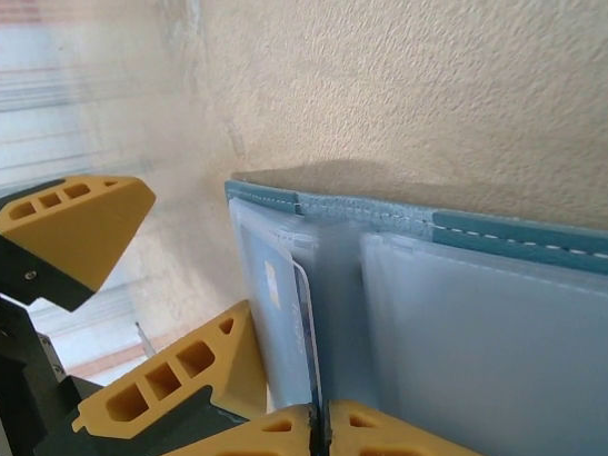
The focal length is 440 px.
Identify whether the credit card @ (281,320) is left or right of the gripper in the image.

left

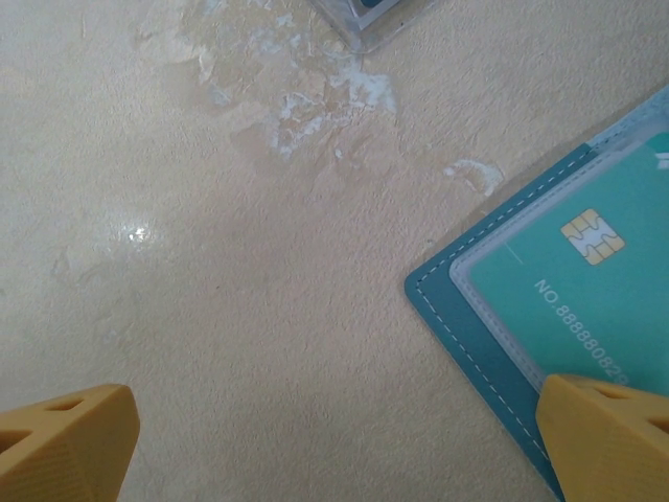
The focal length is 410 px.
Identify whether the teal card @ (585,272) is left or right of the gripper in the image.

right

